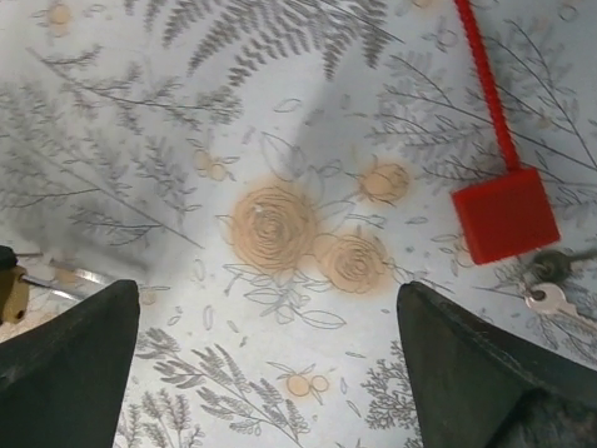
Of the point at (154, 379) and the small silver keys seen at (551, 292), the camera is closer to the small silver keys seen at (551, 292).
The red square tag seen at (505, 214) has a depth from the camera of 213 millimeters.
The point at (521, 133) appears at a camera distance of 225 millimeters.
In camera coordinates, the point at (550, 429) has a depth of 70 millimeters.
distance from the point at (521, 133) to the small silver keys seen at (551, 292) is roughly 67 millimeters
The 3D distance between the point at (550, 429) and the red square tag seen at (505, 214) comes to 154 millimeters.
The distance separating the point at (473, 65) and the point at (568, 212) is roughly 71 millimeters.
